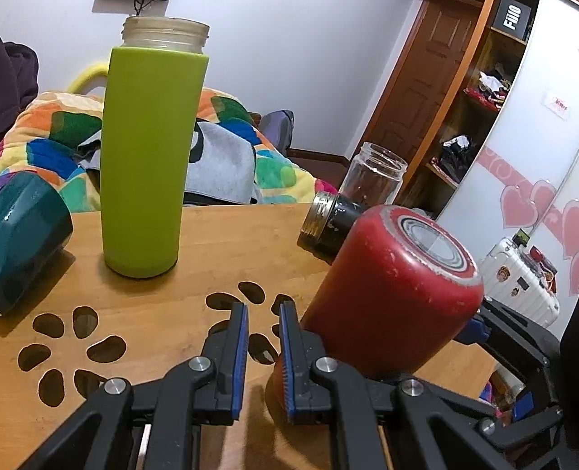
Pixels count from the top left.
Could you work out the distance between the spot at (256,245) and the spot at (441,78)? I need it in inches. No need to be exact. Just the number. 92
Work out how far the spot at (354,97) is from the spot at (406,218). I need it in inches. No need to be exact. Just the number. 97
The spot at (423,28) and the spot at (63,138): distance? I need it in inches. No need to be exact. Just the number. 104
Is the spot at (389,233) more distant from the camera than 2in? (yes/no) yes
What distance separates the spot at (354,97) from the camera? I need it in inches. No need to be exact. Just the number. 86
